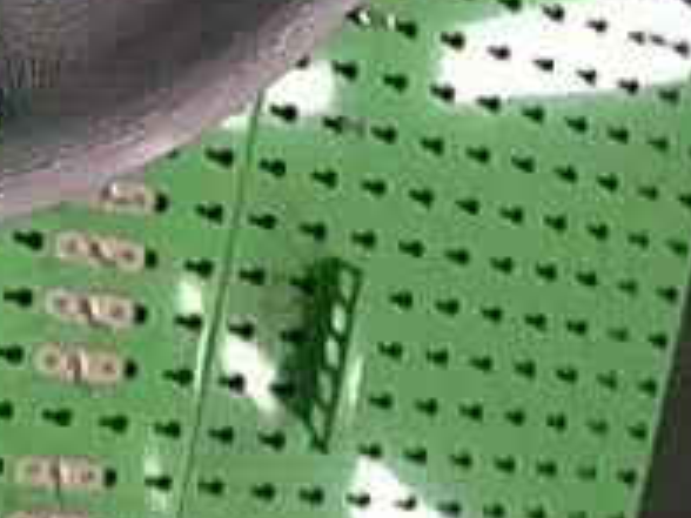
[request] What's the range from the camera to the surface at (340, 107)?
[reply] 0.697 m.
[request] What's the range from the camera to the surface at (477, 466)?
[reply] 0.807 m.
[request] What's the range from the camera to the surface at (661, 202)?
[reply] 0.841 m.
